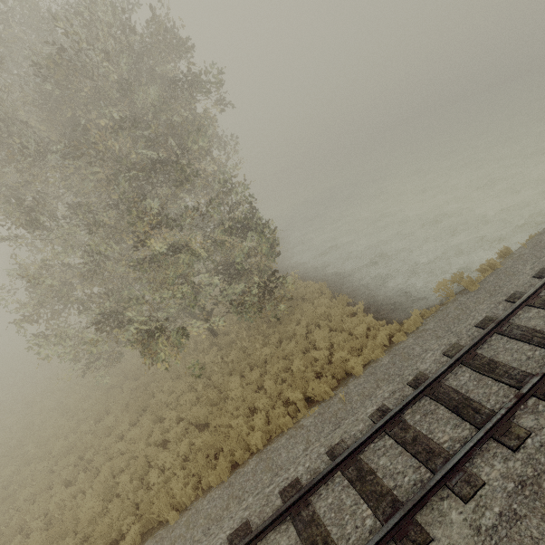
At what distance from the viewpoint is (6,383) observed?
2537cm

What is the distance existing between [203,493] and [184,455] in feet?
6.72

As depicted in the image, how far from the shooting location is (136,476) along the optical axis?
9451mm

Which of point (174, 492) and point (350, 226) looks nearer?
point (174, 492)

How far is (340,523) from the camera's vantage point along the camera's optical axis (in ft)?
18.6

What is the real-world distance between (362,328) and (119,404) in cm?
1186

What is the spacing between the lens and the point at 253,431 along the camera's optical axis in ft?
31.1

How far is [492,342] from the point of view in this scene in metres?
7.81

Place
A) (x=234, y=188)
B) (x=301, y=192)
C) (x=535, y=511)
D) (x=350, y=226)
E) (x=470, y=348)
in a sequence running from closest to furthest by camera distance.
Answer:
1. (x=535, y=511)
2. (x=470, y=348)
3. (x=234, y=188)
4. (x=350, y=226)
5. (x=301, y=192)

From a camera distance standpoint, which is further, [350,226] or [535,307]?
[350,226]

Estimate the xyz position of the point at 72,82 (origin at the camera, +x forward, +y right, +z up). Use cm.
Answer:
(877, -605, 574)

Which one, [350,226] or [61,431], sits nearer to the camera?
[61,431]

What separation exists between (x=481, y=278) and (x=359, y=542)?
905cm

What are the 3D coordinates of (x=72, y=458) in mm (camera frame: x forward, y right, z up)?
(11588, -8138, -7586)

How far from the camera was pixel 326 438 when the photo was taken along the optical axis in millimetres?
7450

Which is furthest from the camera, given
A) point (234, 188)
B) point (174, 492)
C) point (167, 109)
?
point (234, 188)

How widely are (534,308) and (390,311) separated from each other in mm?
4546

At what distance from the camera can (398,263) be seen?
50.4 ft

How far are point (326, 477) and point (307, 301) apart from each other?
9734 mm

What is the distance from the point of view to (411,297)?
1229 centimetres

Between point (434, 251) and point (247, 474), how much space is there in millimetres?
13383

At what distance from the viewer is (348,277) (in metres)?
16.2

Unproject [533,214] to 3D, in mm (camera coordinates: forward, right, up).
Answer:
(14551, 12910, 2874)
